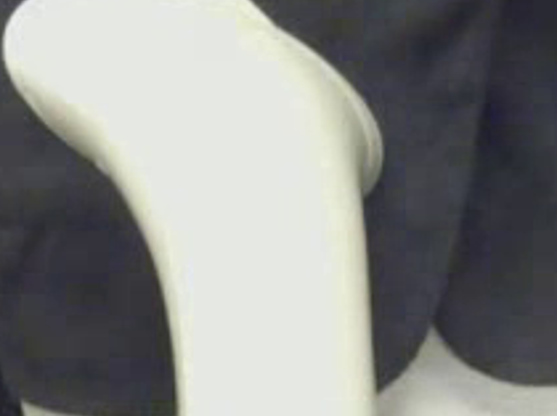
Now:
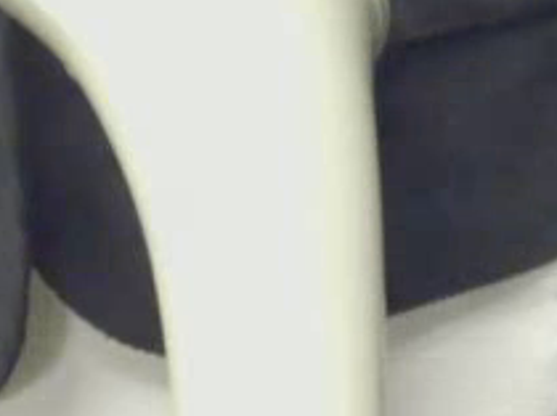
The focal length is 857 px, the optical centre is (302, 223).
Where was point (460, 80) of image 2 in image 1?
out of view
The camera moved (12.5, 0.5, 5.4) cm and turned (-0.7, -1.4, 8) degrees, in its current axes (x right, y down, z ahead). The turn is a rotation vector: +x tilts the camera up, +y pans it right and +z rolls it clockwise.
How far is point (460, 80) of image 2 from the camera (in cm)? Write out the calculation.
Match in image 1: out of view, so can't triangulate
Depth by eye ~ 22.3 cm
